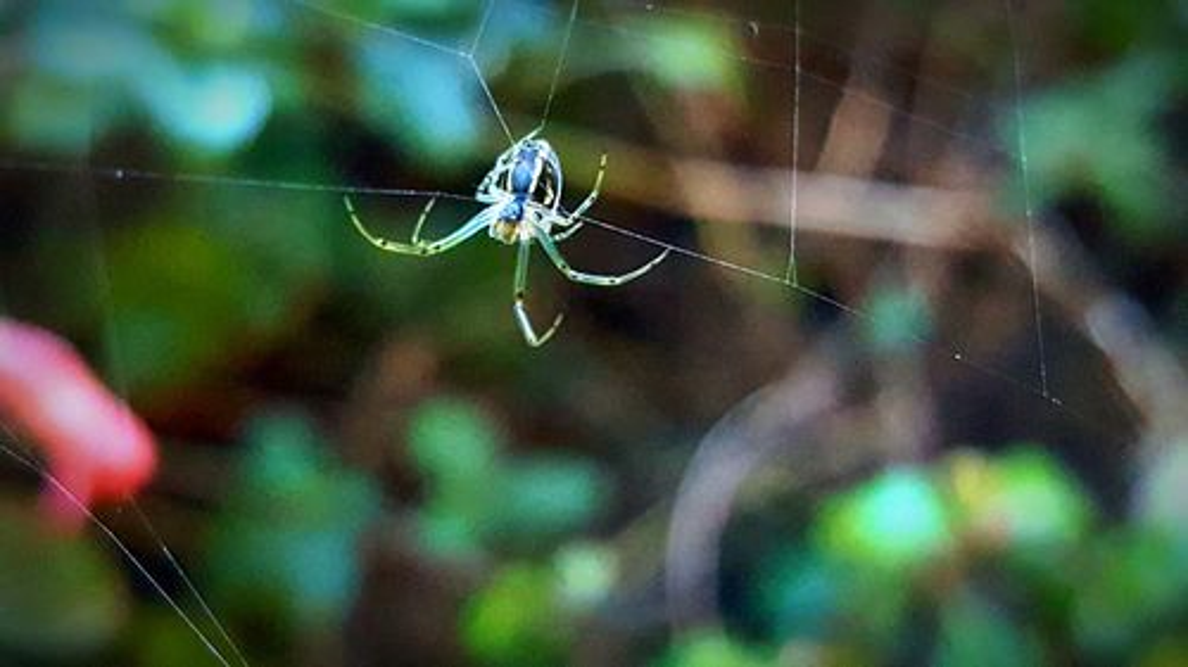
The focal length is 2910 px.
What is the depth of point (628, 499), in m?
0.177
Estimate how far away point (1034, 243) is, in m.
0.181
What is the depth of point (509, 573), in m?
0.164
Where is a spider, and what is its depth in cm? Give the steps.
Location: (519, 221)
Edges: (343, 200), (666, 250)
Size in pixels = √((666 - 343)² + (250 - 200)²) = 327 px
Real size ≈ 1.8 cm
Distance = focal length · real size / size in pixels = 2910 · 1.8 / 327 = 16.0 cm
